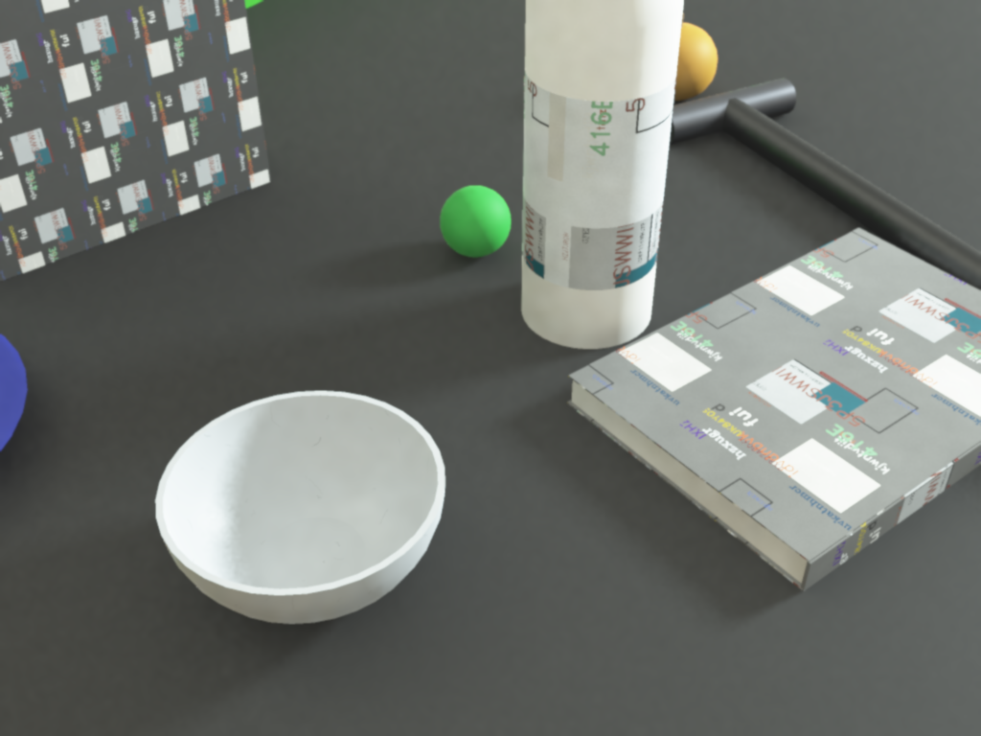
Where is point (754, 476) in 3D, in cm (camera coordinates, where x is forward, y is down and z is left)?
(52.4, 5.1, -12.3)

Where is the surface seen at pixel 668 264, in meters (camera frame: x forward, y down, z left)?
(0.698, -0.065, -0.111)

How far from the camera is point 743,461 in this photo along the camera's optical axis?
0.53 m

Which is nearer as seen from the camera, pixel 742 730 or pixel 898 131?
pixel 742 730

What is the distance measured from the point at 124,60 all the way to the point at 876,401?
0.47 m

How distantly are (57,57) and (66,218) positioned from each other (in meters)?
0.10

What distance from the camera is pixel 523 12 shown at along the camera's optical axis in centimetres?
101.9

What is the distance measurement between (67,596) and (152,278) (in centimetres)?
25.0

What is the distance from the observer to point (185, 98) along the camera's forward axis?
2.316 ft

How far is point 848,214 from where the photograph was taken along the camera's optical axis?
73.3cm

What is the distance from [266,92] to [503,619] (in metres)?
0.56

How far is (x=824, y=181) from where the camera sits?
0.74 meters

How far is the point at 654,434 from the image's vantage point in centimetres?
54.7

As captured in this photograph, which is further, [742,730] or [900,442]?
[900,442]

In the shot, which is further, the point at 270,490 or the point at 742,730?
the point at 270,490

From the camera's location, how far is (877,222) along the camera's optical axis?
0.71 meters

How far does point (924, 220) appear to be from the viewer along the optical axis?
0.69 m
